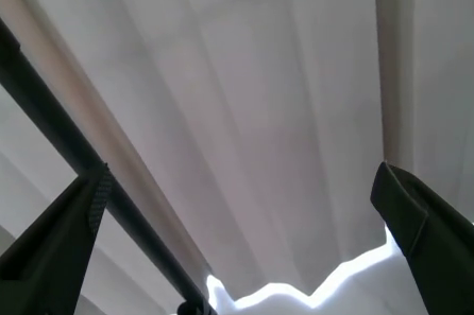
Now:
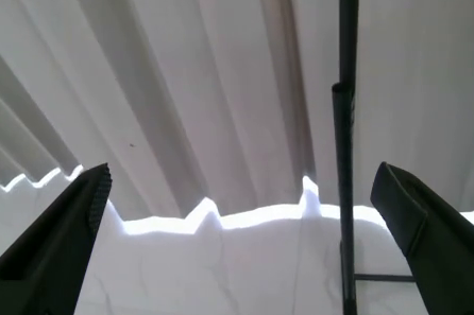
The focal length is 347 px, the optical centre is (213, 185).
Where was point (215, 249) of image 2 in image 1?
out of view
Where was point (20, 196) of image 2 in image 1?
out of view
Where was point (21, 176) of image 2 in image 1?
out of view
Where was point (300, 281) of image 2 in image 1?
out of view
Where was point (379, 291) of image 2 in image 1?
out of view
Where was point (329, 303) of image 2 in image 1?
out of view
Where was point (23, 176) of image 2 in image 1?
out of view
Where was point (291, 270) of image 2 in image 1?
out of view
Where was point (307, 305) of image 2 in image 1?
out of view
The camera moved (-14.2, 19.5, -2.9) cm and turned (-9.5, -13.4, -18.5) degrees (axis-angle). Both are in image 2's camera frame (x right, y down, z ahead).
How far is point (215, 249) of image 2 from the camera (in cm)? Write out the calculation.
Match in image 1: out of view, so can't triangulate
Depth ~ 114.3 cm
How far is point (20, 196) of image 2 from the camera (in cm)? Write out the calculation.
Match in image 1: out of view, so can't triangulate
Depth ~ 151.6 cm
